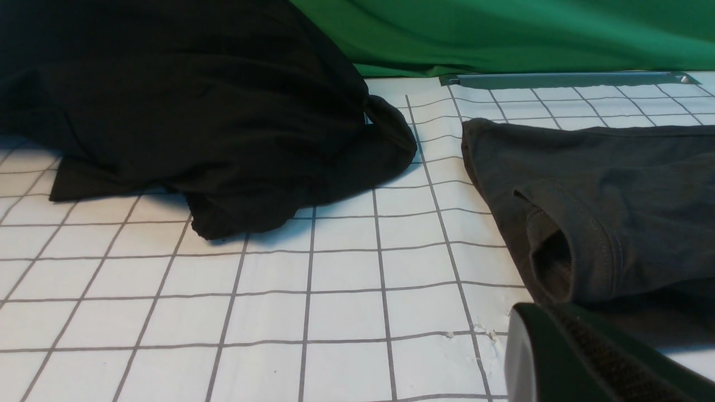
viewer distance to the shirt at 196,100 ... 355 millimetres
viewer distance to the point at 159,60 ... 363 millimetres
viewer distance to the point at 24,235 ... 373 millimetres
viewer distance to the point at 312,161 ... 374 millimetres
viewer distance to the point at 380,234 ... 368 millimetres
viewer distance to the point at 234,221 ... 346 millimetres
